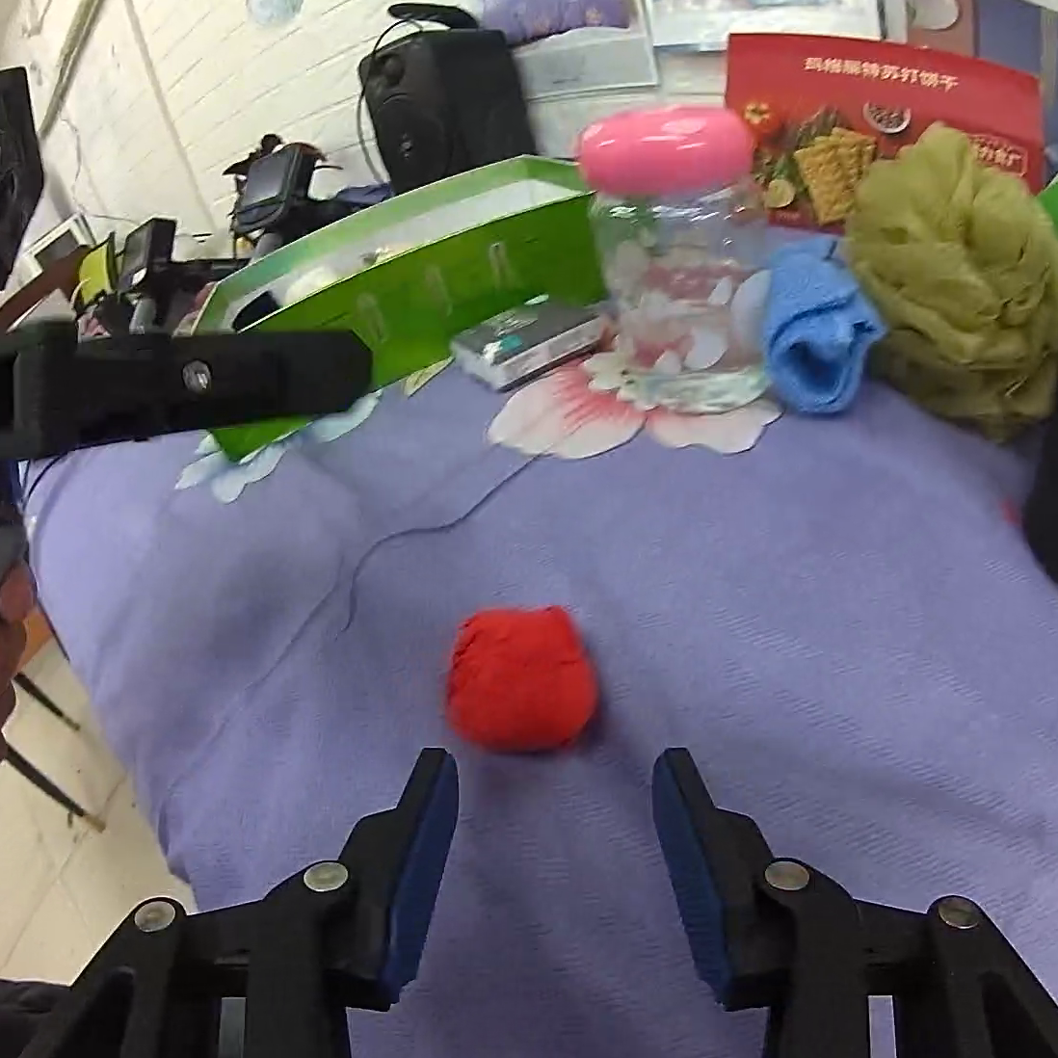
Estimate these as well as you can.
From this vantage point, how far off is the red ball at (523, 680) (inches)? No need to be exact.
Around 6 in.

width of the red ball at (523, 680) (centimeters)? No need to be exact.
About 4 cm across.

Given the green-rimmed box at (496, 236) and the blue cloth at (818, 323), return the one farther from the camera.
I'd go with the green-rimmed box.

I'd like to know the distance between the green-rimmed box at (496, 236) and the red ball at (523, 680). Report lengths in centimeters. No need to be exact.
Best guess: 25 cm.

